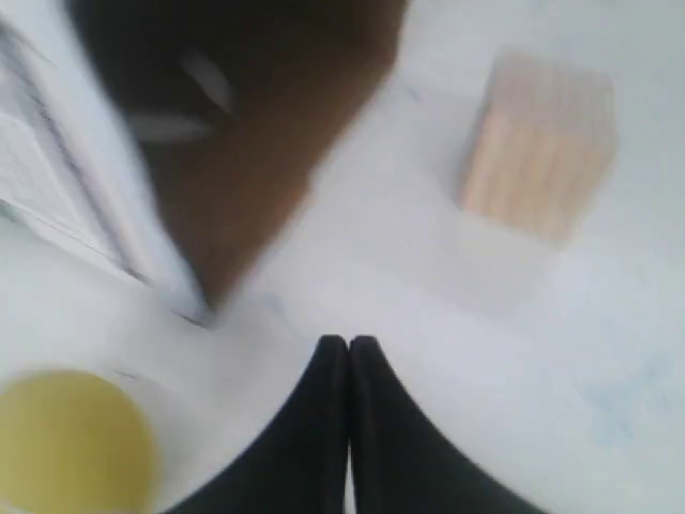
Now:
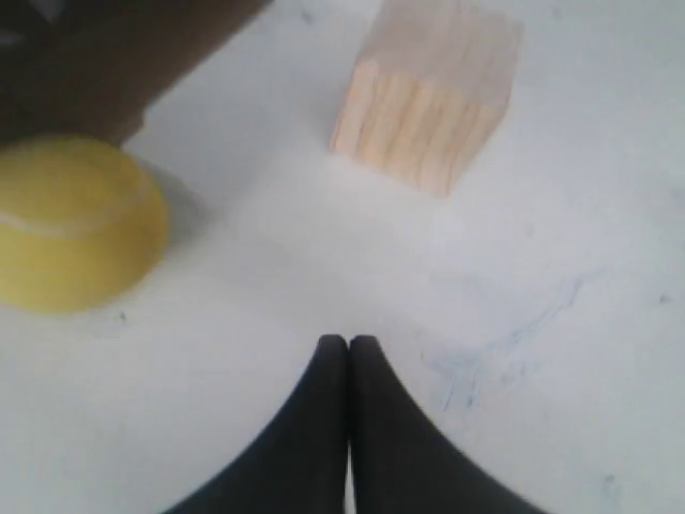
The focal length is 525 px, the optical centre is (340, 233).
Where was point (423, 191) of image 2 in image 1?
[543, 238]
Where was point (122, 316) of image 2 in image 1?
hidden
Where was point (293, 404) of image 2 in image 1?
on the gripper
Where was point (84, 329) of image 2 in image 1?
hidden
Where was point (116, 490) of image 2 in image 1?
hidden
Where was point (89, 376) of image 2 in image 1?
hidden
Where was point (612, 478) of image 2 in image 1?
out of view
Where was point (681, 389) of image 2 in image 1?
out of view
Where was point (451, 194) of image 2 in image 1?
[566, 241]
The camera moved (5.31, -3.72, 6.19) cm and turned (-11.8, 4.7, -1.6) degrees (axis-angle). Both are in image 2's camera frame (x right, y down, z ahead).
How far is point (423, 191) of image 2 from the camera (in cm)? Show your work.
Match in image 1: (543, 238)
Lens distortion: small
Corrected for the turn = (543, 238) rotated by (11.8, -4.7, 1.6) degrees = (499, 135)
Parallax in x = 499 - 423 = 76 px
Pixels from centre = 499 - 340 = 159 px
Depth = (focal length · move right - pixels from centre · move ahead) / parallax = (525 · 5.31 - 159 · 6.19) / 76 = (2787.75 - 984.21) / 76 = 1803.54 / 76 = 23.7 cm
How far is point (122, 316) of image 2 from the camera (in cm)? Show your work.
Match in image 1: hidden, so can't triangulate
Depth by eye ≈ 18.6 cm
